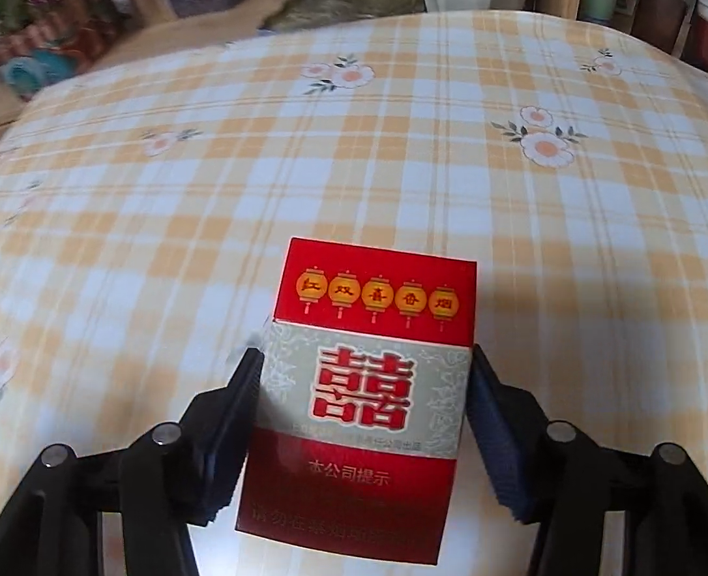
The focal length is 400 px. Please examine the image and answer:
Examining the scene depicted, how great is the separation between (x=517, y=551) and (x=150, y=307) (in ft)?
0.773

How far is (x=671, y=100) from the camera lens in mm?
263

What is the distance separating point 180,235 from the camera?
9.67 inches

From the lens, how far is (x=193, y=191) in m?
0.263

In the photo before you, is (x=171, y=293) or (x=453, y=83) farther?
(x=453, y=83)

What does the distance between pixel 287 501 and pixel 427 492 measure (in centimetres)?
3.6

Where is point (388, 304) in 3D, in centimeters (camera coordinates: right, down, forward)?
(0.9, 0.5, 10.7)

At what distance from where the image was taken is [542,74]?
0.292 m

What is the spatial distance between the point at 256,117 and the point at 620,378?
0.311 metres

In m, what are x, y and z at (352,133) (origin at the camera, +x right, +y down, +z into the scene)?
(-0.002, -0.110, 0.272)

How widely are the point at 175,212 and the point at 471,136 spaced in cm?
21.4

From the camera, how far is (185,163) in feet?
0.920

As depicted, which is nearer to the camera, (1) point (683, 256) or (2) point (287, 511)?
(2) point (287, 511)

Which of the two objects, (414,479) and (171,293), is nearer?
(414,479)

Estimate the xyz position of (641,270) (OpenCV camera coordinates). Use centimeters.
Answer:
(17.1, -0.7, 19.5)

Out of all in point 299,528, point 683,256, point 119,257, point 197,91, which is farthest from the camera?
point 197,91

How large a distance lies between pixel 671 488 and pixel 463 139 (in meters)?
0.252

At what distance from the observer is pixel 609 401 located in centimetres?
16.5

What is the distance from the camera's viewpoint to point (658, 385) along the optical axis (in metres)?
0.163

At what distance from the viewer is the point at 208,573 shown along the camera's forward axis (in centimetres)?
14.8

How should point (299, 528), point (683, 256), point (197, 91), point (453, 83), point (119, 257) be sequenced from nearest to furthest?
point (299, 528) → point (683, 256) → point (119, 257) → point (453, 83) → point (197, 91)

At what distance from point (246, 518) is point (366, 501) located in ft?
0.110

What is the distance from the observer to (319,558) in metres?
0.150
